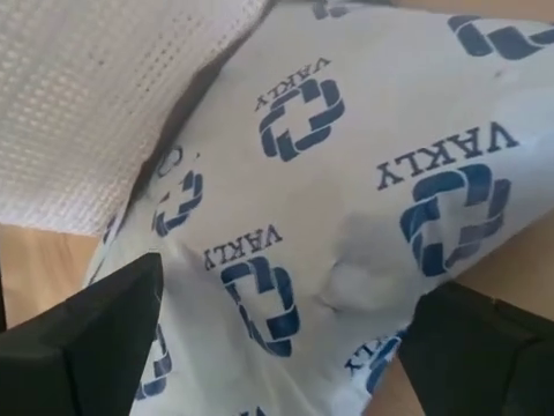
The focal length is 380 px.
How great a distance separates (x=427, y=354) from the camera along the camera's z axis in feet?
0.281

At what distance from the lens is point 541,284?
0.355 ft

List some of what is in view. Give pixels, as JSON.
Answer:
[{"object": "pouch", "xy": [335, 208]}]

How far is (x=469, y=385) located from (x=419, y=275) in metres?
0.021

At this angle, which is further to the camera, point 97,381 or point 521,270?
point 521,270

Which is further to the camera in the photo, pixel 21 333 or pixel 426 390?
pixel 426 390

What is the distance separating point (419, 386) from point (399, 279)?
0.029 metres

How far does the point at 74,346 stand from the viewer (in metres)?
0.060

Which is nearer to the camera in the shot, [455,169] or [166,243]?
[455,169]

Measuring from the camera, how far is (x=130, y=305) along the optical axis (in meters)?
0.081

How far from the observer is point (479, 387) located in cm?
6.9

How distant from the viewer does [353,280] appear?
82 mm

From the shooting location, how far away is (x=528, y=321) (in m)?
0.066

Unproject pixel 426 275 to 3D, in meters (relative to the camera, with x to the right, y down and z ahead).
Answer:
(0.031, 0.014, 0.082)

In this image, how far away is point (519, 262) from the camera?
0.113m

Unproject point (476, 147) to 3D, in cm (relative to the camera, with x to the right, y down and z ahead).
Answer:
(3.7, -1.1, 7.4)

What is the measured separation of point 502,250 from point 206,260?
0.283 ft

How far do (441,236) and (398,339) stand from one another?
1.02 inches
